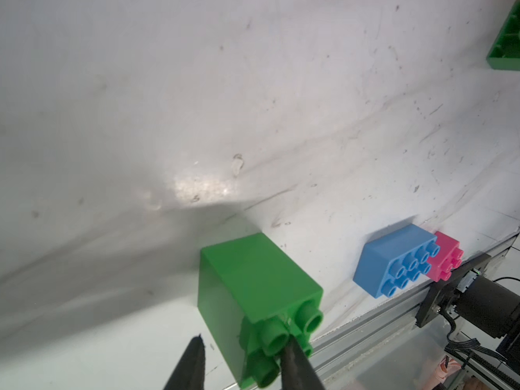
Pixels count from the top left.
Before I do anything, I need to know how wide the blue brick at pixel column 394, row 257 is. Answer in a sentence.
It's about 3.6 centimetres across.
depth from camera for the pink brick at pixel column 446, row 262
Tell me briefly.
About 24.3 centimetres.
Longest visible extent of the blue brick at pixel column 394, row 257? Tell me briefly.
Probably 7.0 centimetres.
